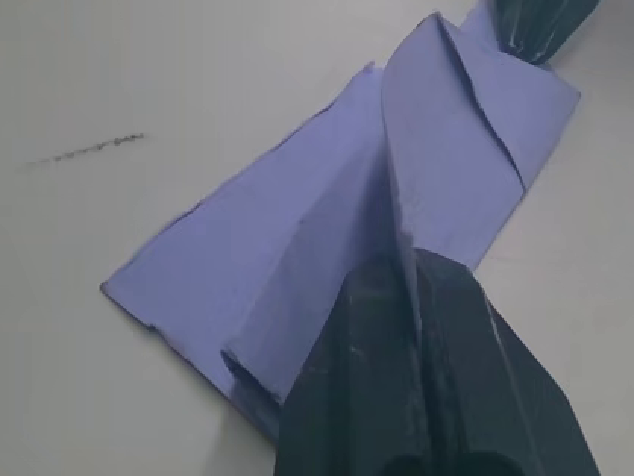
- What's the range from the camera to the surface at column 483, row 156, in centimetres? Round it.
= 12
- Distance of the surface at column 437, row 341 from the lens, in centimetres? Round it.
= 7
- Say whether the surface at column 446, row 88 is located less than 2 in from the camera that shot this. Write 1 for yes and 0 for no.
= 0
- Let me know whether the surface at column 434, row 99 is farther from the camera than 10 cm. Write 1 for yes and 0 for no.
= 1
